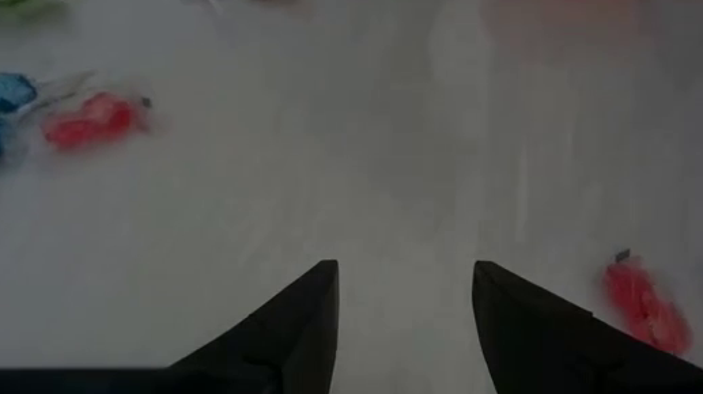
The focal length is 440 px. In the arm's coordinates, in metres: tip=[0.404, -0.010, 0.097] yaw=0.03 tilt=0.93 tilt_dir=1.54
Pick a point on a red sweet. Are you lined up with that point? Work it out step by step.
Red sweet: at (657, 325)
Where the gripper would land if it went straight down: (381, 370)
Error right in the picture ≈ 0.123 m
Error up in the picture ≈ 0.018 m
Picture right, in the arm's axes = (cos(yaw), sin(yaw)) = (cos(0.03), sin(0.03)) = (1.000, 0.030)
Picture up, in the arm's axes = (-sin(yaw), cos(yaw)) = (-0.030, 1.000)
Move = error right · picture right + error up · picture up = 0.123 · (1.000, 0.030) + 0.018 · (-0.030, 1.000) = (0.122, 0.022) m
New position = tip + move = (0.404, -0.010) + (0.122, 0.022) = (0.526, 0.012) m
Distance to move = √(0.122² + 0.022²) = 0.124 m
Lined up (within 0.02 m)? 0.124 ≥ 0.02, so no
